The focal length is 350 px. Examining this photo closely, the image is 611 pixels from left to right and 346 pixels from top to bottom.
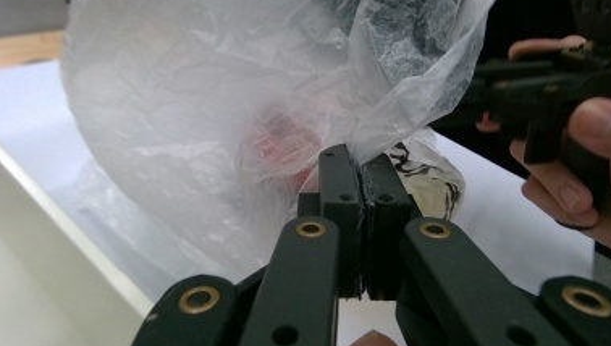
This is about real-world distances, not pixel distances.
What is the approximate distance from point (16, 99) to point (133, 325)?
276mm

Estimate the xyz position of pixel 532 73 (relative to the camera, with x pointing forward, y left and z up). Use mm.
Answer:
(214, -143, 62)

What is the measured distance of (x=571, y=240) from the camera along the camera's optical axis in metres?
0.308

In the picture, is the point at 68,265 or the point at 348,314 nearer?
the point at 68,265

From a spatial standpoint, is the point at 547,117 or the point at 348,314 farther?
the point at 348,314

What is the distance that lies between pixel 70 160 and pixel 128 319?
189 mm

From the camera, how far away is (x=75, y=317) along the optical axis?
0.542ft

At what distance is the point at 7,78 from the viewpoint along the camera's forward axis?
310 mm

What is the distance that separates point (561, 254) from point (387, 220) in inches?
11.68

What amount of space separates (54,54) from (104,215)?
0.270 metres

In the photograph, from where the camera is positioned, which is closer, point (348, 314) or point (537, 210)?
point (348, 314)

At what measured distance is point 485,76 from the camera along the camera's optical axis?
0.707 feet

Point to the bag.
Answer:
[215,97]

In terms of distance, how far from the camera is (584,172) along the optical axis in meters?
0.201

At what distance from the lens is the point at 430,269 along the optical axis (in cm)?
6.1

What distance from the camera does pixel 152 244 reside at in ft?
0.718

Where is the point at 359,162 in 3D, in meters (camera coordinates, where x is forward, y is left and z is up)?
(0.110, -0.017, 0.003)

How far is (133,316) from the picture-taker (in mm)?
112
